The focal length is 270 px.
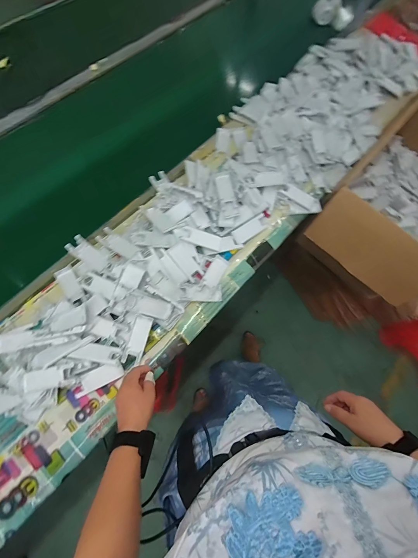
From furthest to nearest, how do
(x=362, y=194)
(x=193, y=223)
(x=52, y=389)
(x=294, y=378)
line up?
(x=294, y=378) → (x=362, y=194) → (x=193, y=223) → (x=52, y=389)

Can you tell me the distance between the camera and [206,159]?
29.45 inches

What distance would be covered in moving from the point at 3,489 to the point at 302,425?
0.55 metres

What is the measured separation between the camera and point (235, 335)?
134.0 centimetres

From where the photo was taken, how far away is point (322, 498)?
209 millimetres

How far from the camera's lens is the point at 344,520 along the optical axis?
0.644ft

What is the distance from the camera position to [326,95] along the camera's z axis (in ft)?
2.64

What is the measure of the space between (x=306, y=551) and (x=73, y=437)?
1.630ft

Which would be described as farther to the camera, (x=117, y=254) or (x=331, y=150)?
(x=331, y=150)

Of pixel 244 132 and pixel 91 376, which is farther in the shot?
pixel 244 132

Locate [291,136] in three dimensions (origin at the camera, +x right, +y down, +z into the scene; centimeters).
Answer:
(22.9, -39.6, 75.4)

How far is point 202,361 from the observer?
4.233 feet

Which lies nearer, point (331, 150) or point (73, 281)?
point (73, 281)

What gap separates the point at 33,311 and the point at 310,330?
3.869 ft

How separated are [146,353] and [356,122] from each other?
2.812 ft

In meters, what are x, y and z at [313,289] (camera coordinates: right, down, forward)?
(0.463, 0.046, 1.202)

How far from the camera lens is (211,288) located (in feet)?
2.08

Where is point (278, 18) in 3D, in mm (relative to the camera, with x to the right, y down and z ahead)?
(287, -1067, 1112)

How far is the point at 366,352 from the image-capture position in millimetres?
1299

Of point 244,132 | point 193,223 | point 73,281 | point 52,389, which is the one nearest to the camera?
point 52,389

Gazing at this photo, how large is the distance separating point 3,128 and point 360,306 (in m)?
1.34

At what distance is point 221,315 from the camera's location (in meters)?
1.34

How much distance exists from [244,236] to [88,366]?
456 mm
